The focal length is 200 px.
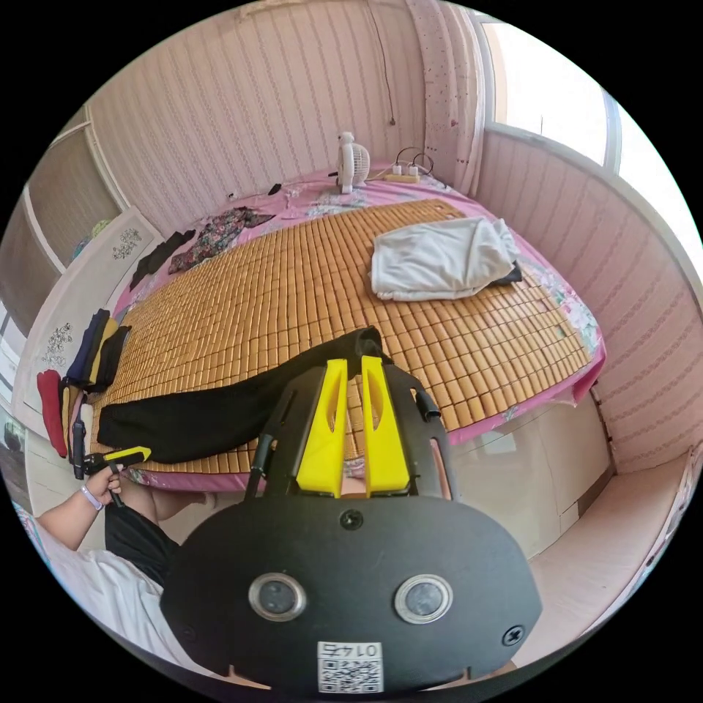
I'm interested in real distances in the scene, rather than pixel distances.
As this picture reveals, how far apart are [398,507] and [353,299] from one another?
0.450 meters

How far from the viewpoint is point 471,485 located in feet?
2.082

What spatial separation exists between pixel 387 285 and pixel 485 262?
0.750 ft

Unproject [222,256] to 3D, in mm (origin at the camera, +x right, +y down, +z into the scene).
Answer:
(-569, -434, 725)

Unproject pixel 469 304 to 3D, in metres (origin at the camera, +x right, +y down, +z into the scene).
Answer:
(0.261, -0.115, 0.407)

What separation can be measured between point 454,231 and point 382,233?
23.9cm

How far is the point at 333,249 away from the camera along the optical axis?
0.585m

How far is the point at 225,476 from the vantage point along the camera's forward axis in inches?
12.39

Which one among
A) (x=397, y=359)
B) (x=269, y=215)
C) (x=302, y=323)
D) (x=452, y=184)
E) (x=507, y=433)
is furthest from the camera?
(x=452, y=184)

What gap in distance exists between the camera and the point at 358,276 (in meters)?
0.500

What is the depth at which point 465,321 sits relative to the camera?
0.387 m

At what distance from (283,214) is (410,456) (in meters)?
1.107

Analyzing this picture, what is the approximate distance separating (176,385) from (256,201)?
1348mm

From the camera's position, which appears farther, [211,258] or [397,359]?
[211,258]

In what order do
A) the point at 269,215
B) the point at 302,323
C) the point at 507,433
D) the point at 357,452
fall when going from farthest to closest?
the point at 269,215
the point at 507,433
the point at 302,323
the point at 357,452

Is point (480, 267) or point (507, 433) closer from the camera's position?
point (480, 267)

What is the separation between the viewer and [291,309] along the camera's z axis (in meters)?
0.479

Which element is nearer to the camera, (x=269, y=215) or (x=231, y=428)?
(x=231, y=428)

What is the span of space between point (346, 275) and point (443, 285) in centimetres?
24.4

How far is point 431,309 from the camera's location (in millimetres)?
414

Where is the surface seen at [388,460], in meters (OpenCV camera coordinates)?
(0.012, 0.035, 0.063)

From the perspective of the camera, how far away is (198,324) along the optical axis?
531mm

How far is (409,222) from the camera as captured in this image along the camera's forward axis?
615 mm
